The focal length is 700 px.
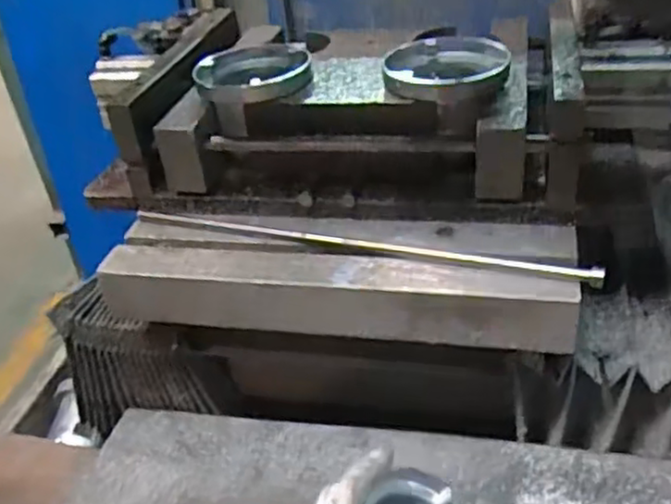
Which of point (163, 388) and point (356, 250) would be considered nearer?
point (356, 250)

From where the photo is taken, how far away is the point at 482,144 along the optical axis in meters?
0.475

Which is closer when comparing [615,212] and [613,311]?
[615,212]

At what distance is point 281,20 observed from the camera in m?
1.079

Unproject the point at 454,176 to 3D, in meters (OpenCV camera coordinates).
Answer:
(0.091, -0.058, 0.539)

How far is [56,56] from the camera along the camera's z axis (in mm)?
1495

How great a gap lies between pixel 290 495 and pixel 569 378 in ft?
0.732

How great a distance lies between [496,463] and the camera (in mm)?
535

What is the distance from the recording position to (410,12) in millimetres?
1060

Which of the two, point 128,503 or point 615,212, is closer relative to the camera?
point 615,212

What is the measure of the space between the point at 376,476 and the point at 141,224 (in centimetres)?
27.2

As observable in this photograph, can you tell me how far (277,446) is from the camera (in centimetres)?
57.0

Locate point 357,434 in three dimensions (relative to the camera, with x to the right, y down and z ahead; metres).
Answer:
(0.018, 0.148, 0.570)

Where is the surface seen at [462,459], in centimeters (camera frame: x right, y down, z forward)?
(9.7, 15.9, 54.1)

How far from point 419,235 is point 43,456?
0.387 m

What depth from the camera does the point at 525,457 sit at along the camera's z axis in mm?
537

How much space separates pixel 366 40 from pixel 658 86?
9.61 inches

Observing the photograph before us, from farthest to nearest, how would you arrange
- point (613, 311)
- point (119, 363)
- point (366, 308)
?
point (119, 363) → point (613, 311) → point (366, 308)

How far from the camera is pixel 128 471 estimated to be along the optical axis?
56.1 centimetres

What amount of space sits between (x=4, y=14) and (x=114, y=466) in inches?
48.39

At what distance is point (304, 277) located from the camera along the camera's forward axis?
0.478 m

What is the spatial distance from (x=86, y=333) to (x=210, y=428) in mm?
129

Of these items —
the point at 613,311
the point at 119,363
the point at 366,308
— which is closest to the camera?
the point at 366,308
